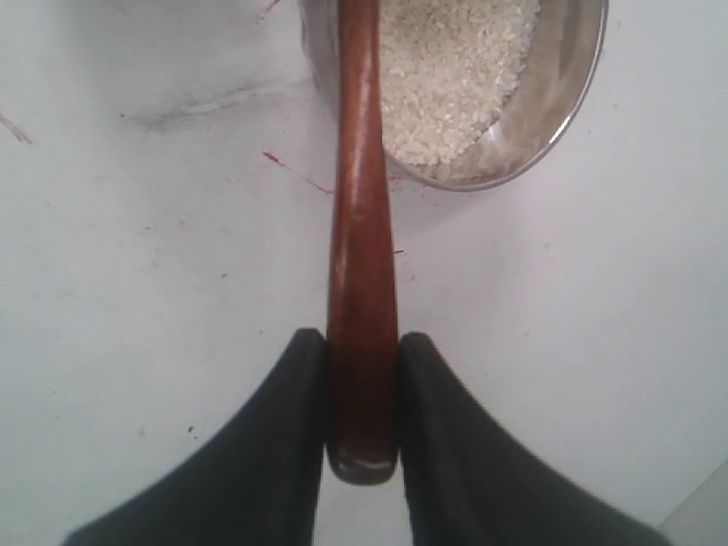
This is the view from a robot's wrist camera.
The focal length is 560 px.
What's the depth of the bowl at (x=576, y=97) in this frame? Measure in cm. ~26.6 centimetres
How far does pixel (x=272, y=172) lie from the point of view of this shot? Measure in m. ~0.266 metres
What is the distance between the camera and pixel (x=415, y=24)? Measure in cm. ~24.3 centimetres
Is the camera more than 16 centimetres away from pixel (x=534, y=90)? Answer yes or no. yes
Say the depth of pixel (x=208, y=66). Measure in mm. ~242 millimetres
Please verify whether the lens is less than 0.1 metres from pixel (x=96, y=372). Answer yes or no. no
